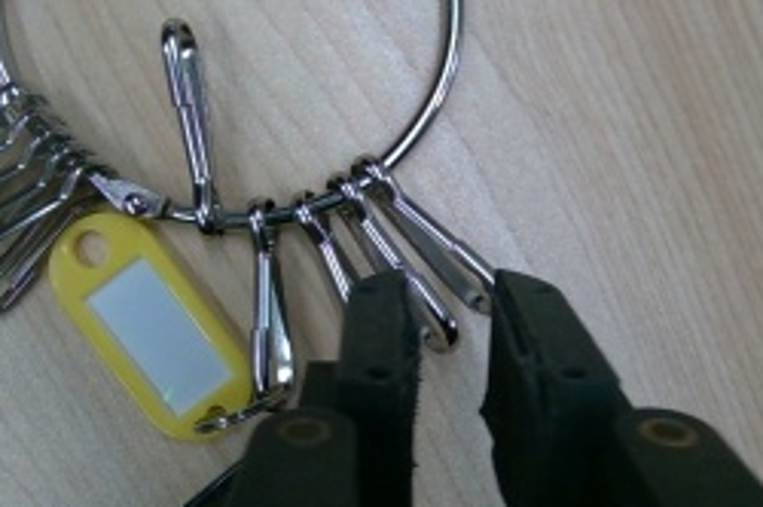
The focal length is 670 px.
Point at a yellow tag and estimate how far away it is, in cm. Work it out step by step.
Pixel: (157, 331)
Edges: (74, 227), (221, 411)
Apparent size = sqrt((221 - 74)**2 + (411 - 227)**2) = 236 px
Actual size ~ 4.3 cm
Depth = focal length * actual size / apparent size = 670 * 4.3 / 236 = 12.2 cm
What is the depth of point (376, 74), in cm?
12.7
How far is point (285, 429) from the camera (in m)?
0.069
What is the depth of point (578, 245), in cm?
13.2
